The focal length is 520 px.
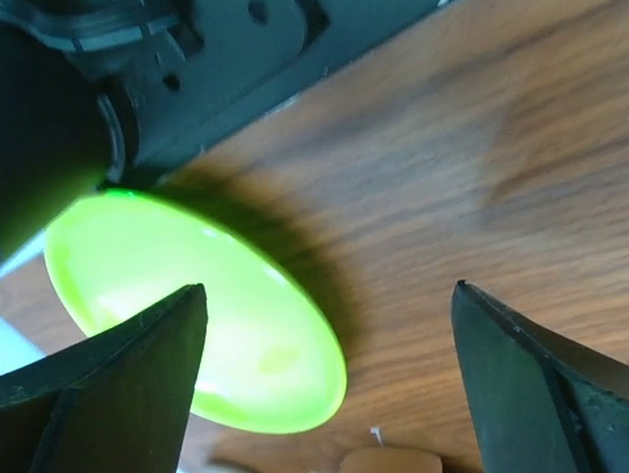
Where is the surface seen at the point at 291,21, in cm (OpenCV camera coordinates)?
(-0.6, -5.5, 13.3)

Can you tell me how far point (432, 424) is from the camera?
0.24 metres

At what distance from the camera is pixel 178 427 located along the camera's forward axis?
0.12 metres

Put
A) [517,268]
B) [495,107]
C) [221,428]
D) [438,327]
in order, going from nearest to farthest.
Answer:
[495,107], [517,268], [438,327], [221,428]

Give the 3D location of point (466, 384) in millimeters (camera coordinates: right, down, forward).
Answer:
(38, 37, 128)

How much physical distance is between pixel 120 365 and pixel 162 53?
0.334 feet

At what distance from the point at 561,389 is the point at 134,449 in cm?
7.3

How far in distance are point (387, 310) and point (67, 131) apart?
0.421ft

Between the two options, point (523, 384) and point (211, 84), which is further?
point (211, 84)

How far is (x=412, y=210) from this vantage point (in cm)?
16.8

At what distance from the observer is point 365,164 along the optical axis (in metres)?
0.16

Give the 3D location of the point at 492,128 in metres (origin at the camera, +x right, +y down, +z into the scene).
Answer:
(0.049, -0.029, 0.139)

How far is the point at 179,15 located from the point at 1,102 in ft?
0.17

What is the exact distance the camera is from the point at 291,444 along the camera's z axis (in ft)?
1.03

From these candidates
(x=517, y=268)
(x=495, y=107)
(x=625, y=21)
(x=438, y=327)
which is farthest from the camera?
(x=438, y=327)

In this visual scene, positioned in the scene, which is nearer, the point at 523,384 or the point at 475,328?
the point at 523,384

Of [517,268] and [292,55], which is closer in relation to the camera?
[292,55]

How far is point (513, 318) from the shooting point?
4.21 inches

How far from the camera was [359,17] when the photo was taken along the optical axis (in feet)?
0.43

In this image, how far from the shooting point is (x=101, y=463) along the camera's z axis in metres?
0.08

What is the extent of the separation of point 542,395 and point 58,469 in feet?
0.23

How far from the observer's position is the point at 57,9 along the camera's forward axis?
0.15 metres
